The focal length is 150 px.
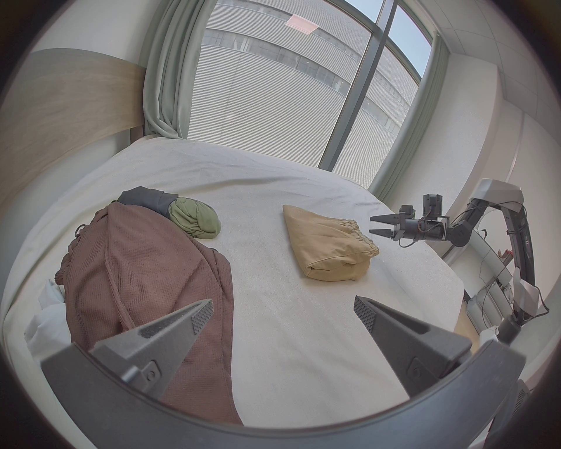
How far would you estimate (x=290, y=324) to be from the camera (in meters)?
0.227

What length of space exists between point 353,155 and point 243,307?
169.3cm

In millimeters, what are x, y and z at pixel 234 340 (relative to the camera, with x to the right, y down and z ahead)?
(-68, 170, 182)

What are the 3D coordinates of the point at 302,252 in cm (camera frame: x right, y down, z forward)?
(4.9, 6.0, 32.7)

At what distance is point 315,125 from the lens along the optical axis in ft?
4.003

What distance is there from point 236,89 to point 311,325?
1368mm

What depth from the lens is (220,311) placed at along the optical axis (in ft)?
0.660

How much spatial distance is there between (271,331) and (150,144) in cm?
101.4

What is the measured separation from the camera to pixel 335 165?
143.3cm

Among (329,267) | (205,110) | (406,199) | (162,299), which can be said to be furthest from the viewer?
(406,199)

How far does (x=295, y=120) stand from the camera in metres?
1.137

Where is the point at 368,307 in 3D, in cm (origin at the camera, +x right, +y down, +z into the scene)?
(5.0, 4.7, 7.3)

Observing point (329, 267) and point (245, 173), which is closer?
point (329, 267)

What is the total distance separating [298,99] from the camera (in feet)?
3.362

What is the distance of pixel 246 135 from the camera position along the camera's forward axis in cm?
109.2

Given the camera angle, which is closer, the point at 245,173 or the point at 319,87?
the point at 245,173

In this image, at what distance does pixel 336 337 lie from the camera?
0.224 metres

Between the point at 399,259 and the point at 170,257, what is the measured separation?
0.720m

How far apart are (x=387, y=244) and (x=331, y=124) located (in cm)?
125.9

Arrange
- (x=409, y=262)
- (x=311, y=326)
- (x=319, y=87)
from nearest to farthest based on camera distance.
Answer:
(x=311, y=326) → (x=409, y=262) → (x=319, y=87)

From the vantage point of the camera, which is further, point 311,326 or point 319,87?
point 319,87

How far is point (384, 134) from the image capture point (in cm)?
132.9

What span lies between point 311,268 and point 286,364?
18.4cm
